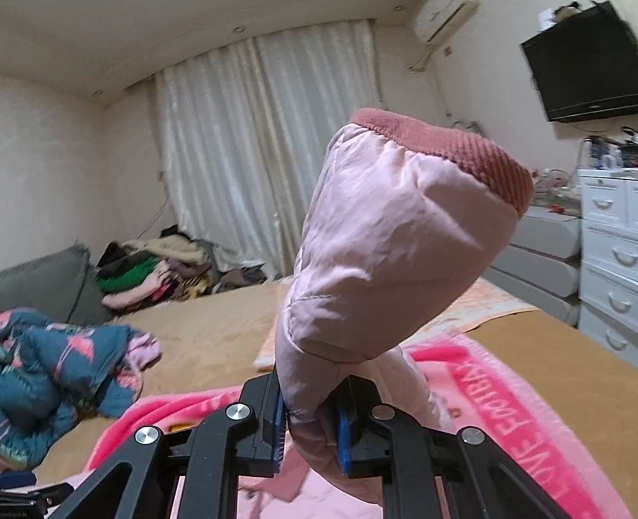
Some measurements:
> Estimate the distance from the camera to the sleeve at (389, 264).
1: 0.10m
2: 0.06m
2: 0.06m
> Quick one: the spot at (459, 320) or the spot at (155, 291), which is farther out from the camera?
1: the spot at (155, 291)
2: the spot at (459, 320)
1: the spot at (155, 291)
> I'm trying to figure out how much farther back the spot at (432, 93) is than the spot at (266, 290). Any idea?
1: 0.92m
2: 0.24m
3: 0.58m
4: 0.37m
1: 0.92m
